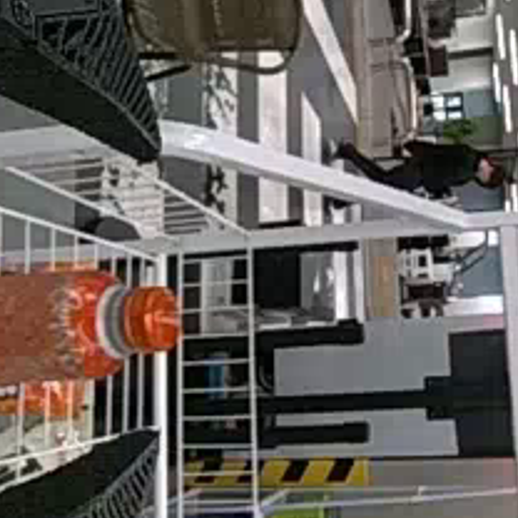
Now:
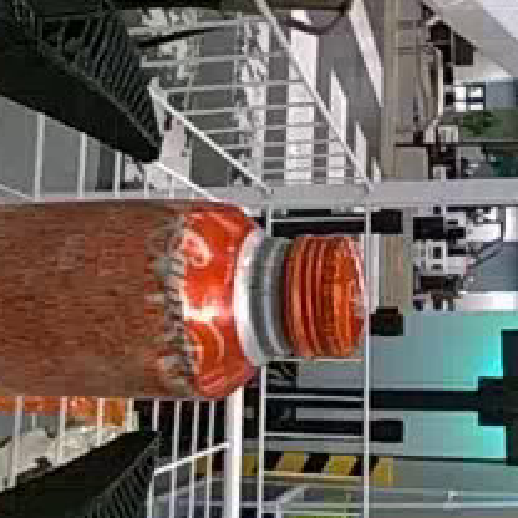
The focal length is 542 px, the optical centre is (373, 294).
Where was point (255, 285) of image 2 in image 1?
[108, 316]
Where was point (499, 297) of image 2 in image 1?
[485, 301]
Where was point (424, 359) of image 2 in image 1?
[383, 364]
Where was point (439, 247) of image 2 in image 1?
[424, 256]
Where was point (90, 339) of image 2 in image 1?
[23, 349]
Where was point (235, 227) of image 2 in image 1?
[99, 285]
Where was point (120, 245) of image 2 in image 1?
[37, 299]
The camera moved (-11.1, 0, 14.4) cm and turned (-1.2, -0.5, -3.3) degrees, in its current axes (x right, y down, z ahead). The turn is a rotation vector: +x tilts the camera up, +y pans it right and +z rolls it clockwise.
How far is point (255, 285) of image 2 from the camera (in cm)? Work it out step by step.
Match in image 1: (108, 316)
Lens distortion: small
Without the rotation = (108, 316) rotated by (1.2, 0.5, 3.3) degrees = (113, 289)
Disparity in x = 113 - 255 = -142 px
Pixels from centre = 113 - 373 = -260 px
Depth = (focal length · move right - pixels from centre · move ahead) / disparity = (542 · (-11.1) - (-260) · 14.4) / (-142) = (-6016.2 - (-3744)) / (-142) = -2272.2 / (-142) = 16.0 cm
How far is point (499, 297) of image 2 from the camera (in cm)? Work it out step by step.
Match in image 1: (485, 301)
Lens distortion: small
Without the rotation = (485, 301) rotated by (1.2, 0.5, 3.3) degrees = (490, 296)
Disparity in x = 490 - 499 = -9 px, too small to triangulate
Depth ≈ 828.0 cm
